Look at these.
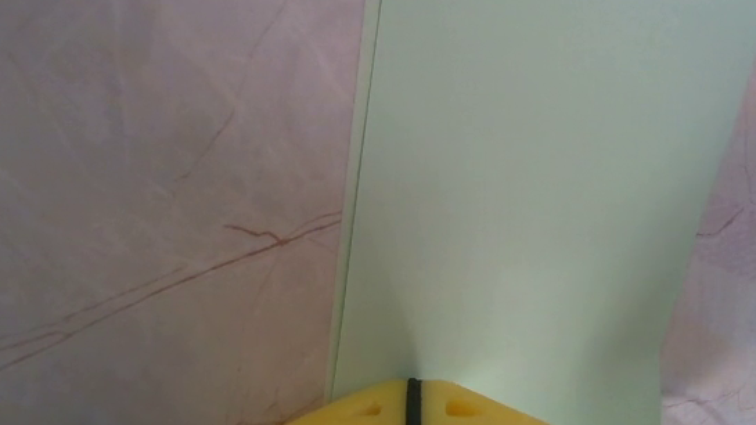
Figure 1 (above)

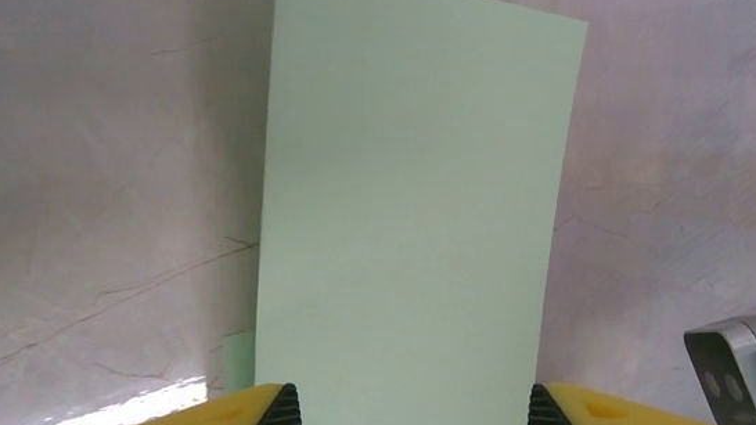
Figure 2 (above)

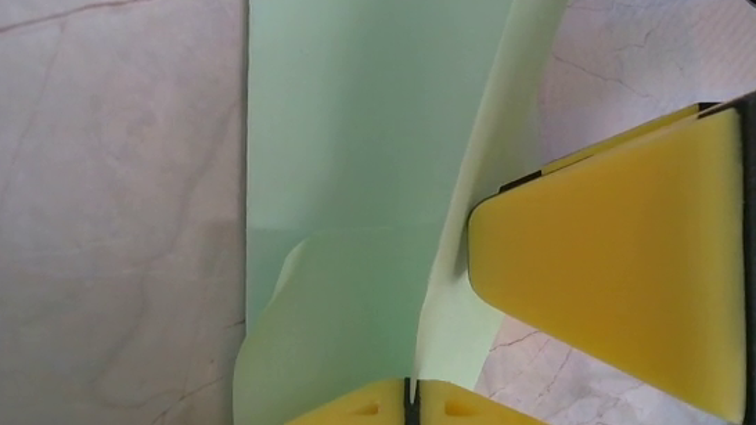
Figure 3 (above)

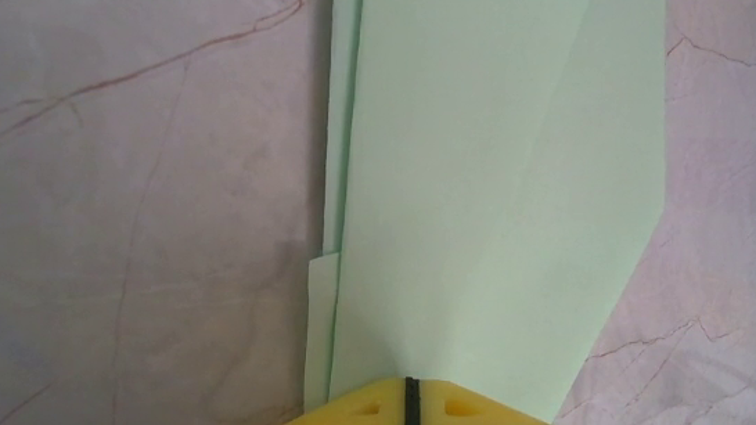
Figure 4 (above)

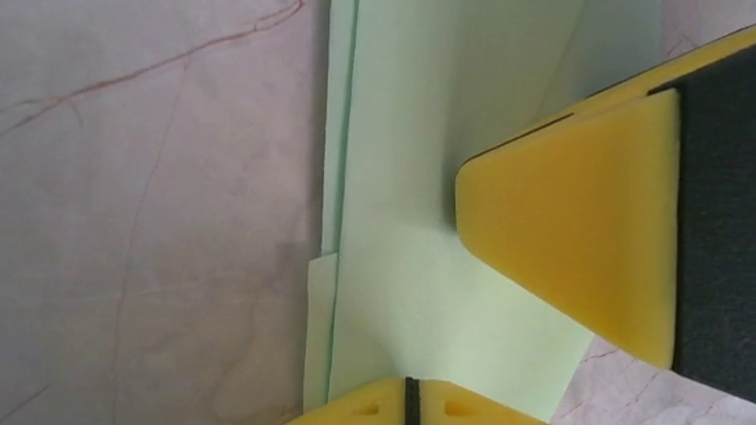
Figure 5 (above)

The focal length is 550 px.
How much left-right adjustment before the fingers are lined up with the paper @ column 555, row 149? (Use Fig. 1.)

2.5 centimeters right, more or less.

